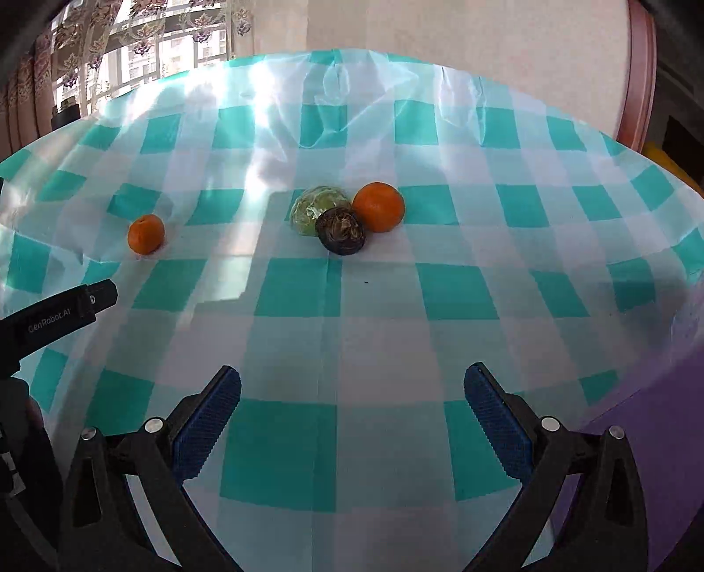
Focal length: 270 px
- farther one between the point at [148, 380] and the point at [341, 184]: The point at [341, 184]
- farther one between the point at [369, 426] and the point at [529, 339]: The point at [529, 339]
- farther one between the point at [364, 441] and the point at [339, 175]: The point at [339, 175]
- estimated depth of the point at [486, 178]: 10.3 inches
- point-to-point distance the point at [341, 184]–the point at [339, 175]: 0.5 inches
